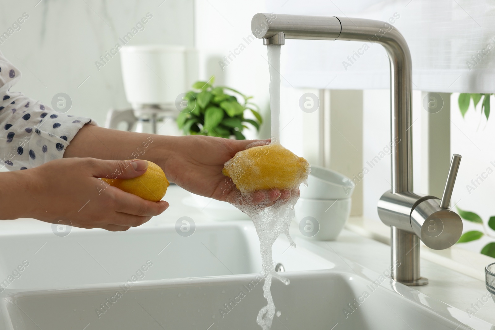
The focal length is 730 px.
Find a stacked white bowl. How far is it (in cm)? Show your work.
Position in the image: (324, 203)
Edges: (315, 238), (332, 170)
Size in the image = √((332 − 315)² + (238 − 170)²) = 70 px
Physical size ≈ 9.6 cm
Distance = focal length × physical size ÷ size in the image = 730 × 9.6 ÷ 70 = 100.1 cm
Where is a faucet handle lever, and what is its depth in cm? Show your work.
Position in the image: (450, 180)
Edges: (443, 207), (457, 154)
Size in the image = √((457 − 443)² + (207 − 154)²) = 55 px
Physical size ≈ 5.4 cm
Distance = focal length × physical size ÷ size in the image = 730 × 5.4 ÷ 55 = 71.7 cm
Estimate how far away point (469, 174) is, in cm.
101.0
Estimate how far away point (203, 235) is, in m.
1.054
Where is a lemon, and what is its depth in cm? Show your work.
Position in the image: (266, 169)
Edges: (221, 170), (310, 168)
Size in the image = √((310 − 221)² + (170 − 168)²) = 89 px
Physical size ≈ 8.9 cm
Distance = focal length × physical size ÷ size in the image = 730 × 8.9 ÷ 89 = 73.0 cm
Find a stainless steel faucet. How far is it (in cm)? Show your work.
Position in the image: (399, 197)
Edges: (328, 17), (427, 282)
Size in the image = √((427 − 328)² + (282 − 17)²) = 283 px
Physical size ≈ 29.1 cm
Distance = focal length × physical size ÷ size in the image = 730 × 29.1 ÷ 283 = 75.1 cm
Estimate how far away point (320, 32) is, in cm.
72.5
